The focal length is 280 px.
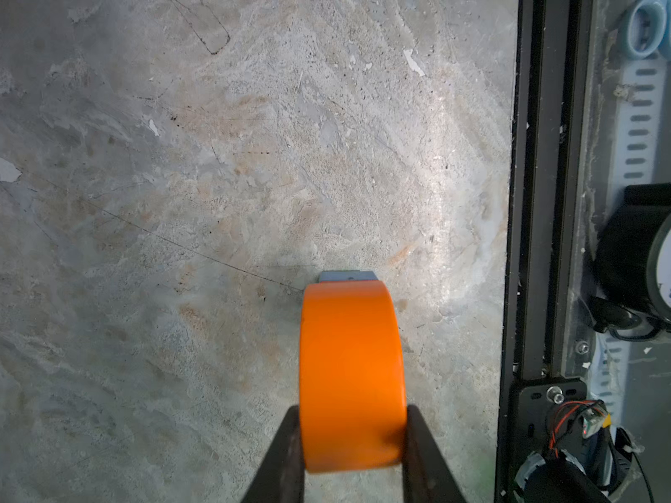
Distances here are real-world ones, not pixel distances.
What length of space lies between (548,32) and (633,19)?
6.0 centimetres

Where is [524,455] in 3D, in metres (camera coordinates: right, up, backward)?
(0.186, -0.188, -0.261)

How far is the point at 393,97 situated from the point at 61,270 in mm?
293

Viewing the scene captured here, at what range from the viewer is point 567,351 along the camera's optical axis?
253mm

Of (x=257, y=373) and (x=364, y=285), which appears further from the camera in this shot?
(x=257, y=373)

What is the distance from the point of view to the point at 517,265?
0.242m

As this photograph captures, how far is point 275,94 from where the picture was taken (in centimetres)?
22.2

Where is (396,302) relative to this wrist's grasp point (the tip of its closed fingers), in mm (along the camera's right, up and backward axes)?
(48, 10, -153)

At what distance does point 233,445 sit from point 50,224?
229 mm

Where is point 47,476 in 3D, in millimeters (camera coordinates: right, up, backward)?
(-258, -190, -268)

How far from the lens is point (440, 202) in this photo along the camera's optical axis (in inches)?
9.23

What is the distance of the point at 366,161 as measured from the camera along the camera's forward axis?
229mm

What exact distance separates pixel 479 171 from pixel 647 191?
0.449 feet

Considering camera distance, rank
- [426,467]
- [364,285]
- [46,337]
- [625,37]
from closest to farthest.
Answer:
[426,467] < [364,285] < [625,37] < [46,337]

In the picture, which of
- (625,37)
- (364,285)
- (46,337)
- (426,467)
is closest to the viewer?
(426,467)

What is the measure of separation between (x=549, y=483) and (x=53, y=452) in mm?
453

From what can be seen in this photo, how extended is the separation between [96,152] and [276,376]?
0.218 meters

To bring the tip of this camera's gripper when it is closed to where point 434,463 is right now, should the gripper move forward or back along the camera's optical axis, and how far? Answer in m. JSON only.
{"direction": "back", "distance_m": 0.028}

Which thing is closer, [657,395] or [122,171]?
[122,171]

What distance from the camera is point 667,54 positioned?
20.7cm

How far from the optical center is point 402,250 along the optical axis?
0.240 m

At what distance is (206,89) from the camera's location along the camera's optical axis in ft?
0.725

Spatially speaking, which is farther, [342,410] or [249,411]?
[249,411]

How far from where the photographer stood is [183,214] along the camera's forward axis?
0.769ft

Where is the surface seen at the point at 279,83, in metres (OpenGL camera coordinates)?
(-0.041, 0.119, -0.220)

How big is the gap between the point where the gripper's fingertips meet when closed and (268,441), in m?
0.217

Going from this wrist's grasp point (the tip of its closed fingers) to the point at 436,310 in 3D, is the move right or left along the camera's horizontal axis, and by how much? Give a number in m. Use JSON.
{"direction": "right", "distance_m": 0.085}
